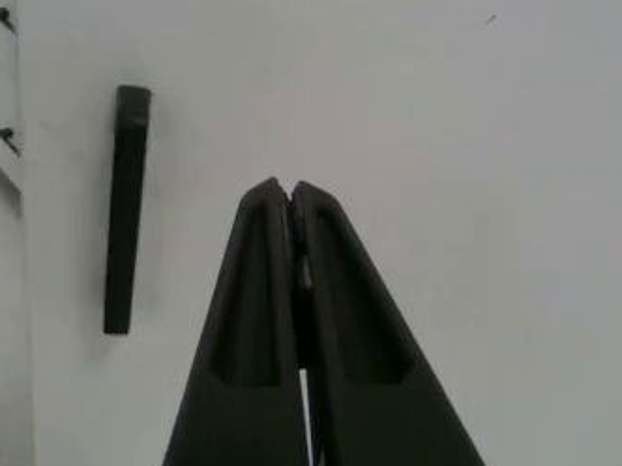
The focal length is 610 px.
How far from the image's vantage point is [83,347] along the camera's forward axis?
0.905 feet

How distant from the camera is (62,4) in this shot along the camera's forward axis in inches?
7.35

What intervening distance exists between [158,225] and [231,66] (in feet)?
0.235

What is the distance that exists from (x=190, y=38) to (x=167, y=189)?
61 millimetres

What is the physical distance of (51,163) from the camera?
8.55 inches

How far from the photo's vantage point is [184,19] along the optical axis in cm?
20.0

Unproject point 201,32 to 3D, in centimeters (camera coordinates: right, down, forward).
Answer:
(-3.7, -6.7, 20.4)

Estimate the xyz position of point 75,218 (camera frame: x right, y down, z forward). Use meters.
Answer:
(-0.092, -0.005, 0.232)

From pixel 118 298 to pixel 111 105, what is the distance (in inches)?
2.89

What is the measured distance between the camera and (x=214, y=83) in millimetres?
216

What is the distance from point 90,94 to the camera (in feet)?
0.675

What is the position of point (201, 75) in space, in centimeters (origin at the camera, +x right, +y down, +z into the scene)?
(-3.9, -5.5, 21.3)

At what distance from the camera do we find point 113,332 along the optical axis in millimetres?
242

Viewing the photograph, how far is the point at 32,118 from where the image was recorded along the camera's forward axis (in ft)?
0.678

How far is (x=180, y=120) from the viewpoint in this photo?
220 millimetres
